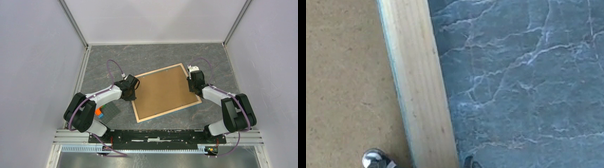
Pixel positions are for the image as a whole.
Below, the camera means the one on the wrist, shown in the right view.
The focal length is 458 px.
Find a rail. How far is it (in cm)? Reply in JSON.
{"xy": [404, 2], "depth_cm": 14.8}
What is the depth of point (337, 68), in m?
0.154
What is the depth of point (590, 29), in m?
0.168
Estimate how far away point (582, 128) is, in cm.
17.4
